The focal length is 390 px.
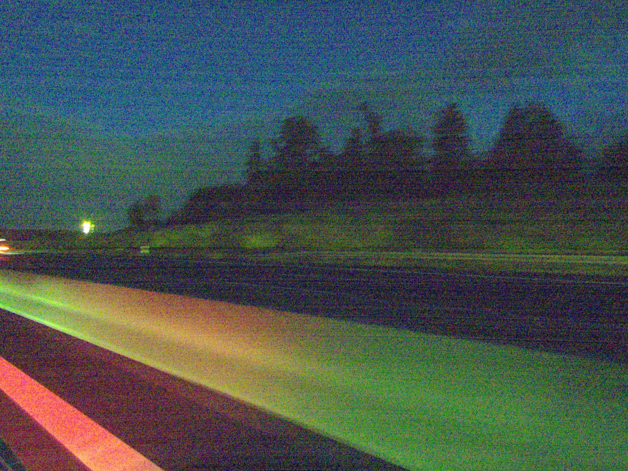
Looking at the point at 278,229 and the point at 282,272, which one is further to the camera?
the point at 278,229

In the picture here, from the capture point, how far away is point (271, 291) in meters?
12.1

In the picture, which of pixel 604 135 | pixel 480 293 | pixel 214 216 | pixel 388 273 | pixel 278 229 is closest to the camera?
pixel 480 293

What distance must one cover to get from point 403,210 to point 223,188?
52.5 m

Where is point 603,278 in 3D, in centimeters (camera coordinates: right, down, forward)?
(1062, 152, 1500)

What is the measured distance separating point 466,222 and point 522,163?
89.8ft

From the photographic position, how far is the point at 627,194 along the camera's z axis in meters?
23.1

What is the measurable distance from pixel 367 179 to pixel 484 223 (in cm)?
3431

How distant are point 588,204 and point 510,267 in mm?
8182

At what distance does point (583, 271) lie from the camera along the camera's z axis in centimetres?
1704

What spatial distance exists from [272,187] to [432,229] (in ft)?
119

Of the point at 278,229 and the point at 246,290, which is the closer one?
the point at 246,290

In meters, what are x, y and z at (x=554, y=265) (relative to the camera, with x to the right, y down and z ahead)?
(11.91, 1.46, 20.18)

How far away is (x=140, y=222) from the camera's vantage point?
2716 inches

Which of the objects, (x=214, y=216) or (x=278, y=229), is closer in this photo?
(x=278, y=229)

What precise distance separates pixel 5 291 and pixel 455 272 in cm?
1610

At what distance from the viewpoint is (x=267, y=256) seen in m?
28.5

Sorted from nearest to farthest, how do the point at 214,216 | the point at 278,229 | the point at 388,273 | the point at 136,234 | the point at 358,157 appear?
the point at 388,273 → the point at 278,229 → the point at 136,234 → the point at 214,216 → the point at 358,157

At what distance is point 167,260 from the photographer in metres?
30.2

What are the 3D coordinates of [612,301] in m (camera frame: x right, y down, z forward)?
(7.18, 1.54, 9.85)

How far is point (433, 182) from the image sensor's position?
156 feet

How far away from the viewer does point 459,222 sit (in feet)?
88.2

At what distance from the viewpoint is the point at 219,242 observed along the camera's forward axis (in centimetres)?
3993
